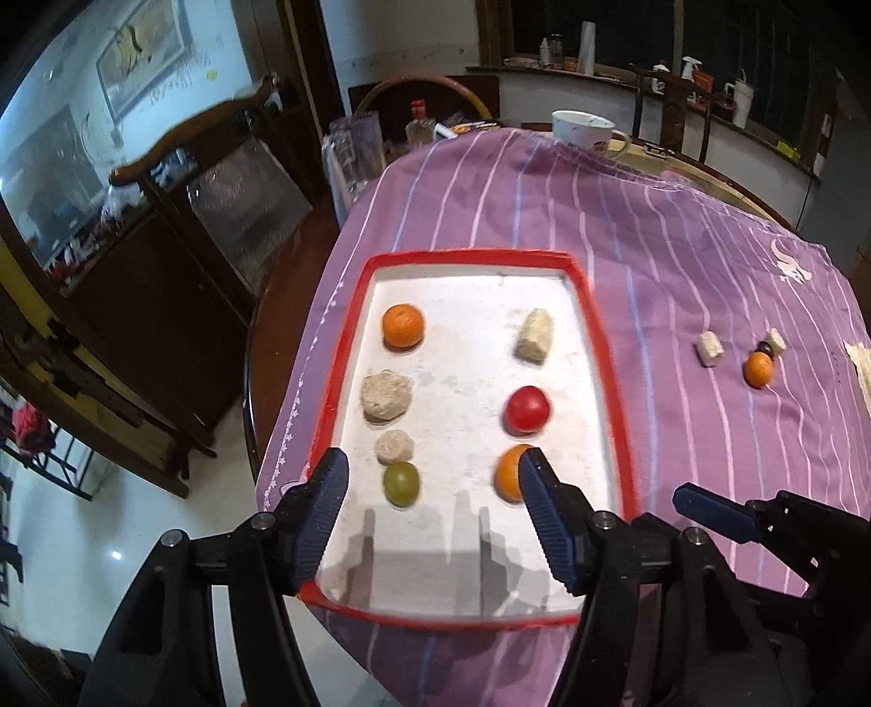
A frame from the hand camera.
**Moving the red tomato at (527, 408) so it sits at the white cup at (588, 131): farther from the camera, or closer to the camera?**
farther

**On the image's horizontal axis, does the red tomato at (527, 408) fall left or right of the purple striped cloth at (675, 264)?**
left

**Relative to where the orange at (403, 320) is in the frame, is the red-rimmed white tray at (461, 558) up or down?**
down

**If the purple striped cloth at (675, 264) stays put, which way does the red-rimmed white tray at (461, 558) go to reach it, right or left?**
right

